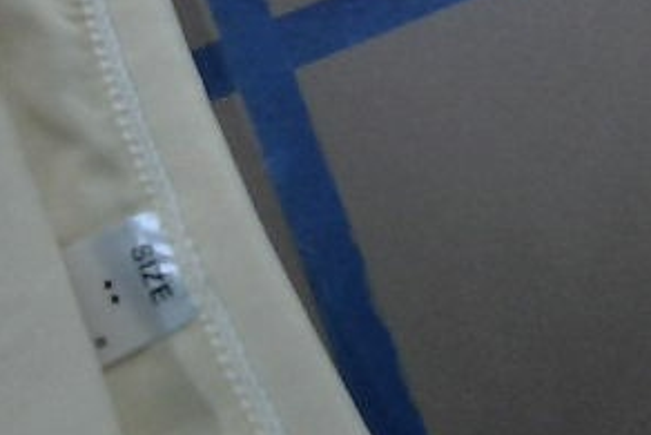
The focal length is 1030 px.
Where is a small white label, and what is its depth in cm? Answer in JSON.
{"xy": [123, 271], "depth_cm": 17.1}
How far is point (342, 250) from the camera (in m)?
0.17
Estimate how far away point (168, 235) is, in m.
0.17
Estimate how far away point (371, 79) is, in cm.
17.9
